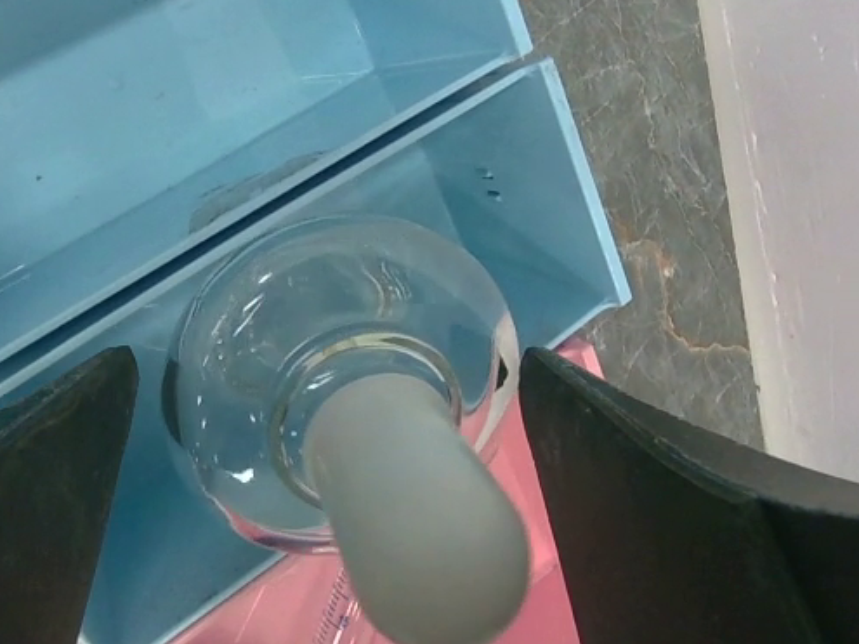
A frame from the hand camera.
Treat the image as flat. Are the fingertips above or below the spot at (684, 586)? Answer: above
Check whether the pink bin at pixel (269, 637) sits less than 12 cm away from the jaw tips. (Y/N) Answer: N
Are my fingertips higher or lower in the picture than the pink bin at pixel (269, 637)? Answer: higher
